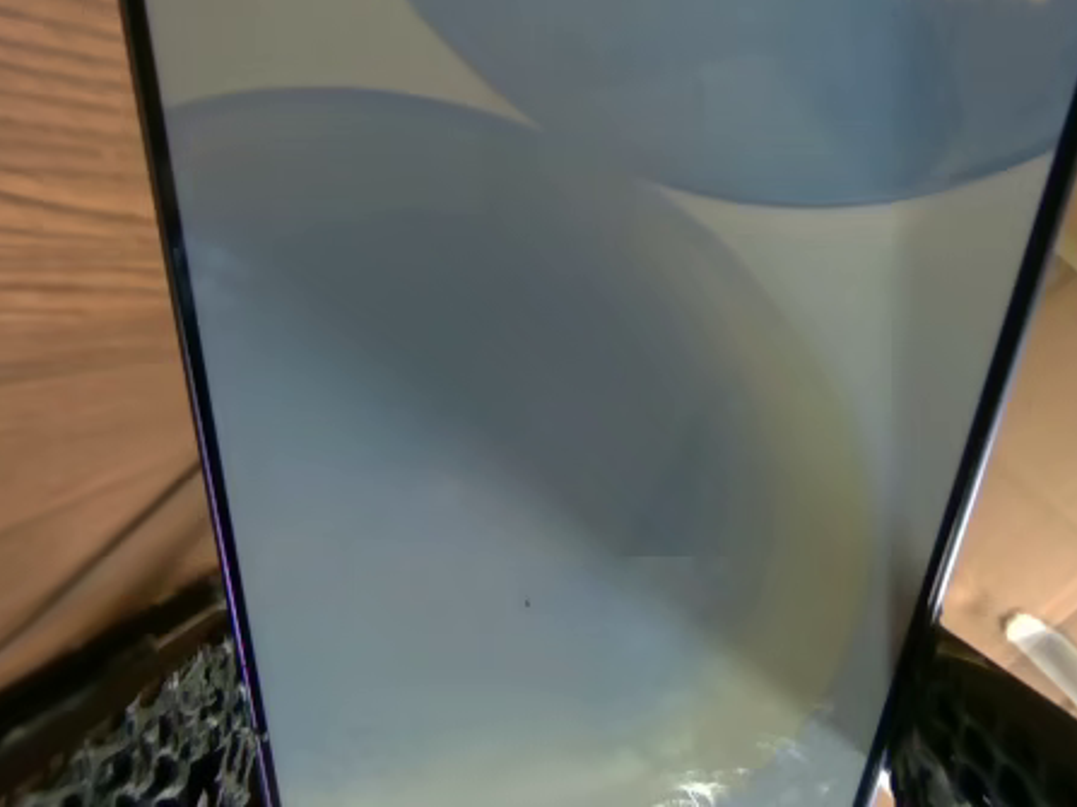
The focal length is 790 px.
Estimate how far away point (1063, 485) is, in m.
0.927
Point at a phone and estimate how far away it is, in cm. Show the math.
Pixel: (613, 193)
Edge pixels: (189, 373), (1008, 373)
Apparent span = 1008 - 189 = 819 px
Physical span ~ 7.6 cm
Distance from the camera = focal length * physical span / apparent span = 790 * 7.6 / 819 = 7.3 cm
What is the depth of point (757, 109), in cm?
6.4
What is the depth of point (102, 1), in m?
0.191
